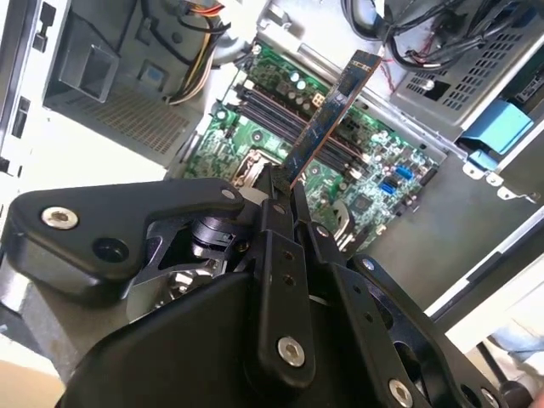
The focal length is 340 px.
Operator: Work out how far the green motherboard at pixel [374, 183] is from the camera's viewpoint. Report lengths in cm.
Robot: 38.9
Operator: Work out how far pixel [431, 365] is from the camera's viewpoint. Report lengths in cm.
Robot: 8.6
Operator: Work out how far pixel [389, 77] is from the camera's viewpoint. Report lengths in cm.
Robot: 34.9
Operator: Work out how far pixel [461, 153] is from the camera's viewpoint. Report lengths in cm.
Robot: 22.9
Operator: Work out how far pixel [397, 58] is from the camera's viewpoint. Report lengths in cm.
Robot: 29.1
Operator: Work out how far pixel [267, 177] is from the camera's viewpoint. Report lengths in cm.
Robot: 15.2
